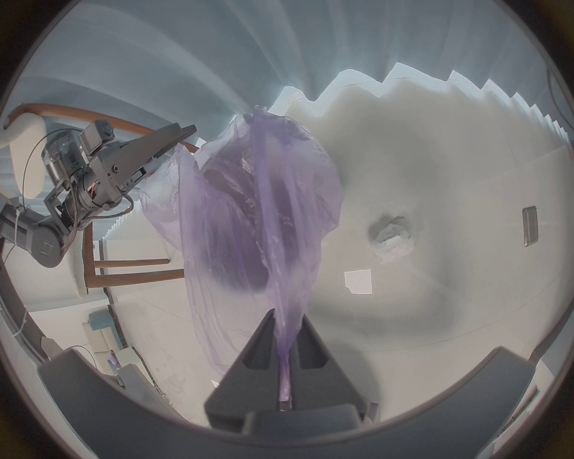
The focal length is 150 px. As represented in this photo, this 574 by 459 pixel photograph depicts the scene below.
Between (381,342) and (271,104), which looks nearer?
(381,342)

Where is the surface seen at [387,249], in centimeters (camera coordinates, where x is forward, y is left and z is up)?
(28.2, -20.8, -3.8)

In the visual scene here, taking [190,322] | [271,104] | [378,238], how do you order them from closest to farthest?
[378,238]
[271,104]
[190,322]

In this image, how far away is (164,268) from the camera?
28.03 inches

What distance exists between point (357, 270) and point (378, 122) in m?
0.408

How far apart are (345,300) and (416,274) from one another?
19.6 centimetres

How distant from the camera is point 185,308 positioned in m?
0.645

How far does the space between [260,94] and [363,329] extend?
72.3cm

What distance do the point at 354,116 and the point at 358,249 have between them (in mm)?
377

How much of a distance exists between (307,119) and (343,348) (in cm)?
70.0

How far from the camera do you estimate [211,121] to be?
42.9 cm

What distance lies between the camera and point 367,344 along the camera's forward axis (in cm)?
34.2

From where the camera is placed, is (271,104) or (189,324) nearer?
(271,104)

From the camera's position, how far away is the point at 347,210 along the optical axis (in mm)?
376

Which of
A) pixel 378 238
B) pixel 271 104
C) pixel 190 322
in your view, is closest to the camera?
pixel 378 238

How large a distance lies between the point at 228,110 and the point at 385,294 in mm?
746

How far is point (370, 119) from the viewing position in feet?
1.134

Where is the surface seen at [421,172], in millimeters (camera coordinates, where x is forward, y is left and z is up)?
(302, -344, 147)

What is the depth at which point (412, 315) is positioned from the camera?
30.3 centimetres

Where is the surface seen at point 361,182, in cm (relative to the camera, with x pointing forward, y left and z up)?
(36.3, -19.2, 12.1)

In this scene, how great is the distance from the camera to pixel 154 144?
0.454 ft

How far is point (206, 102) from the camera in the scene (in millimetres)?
364
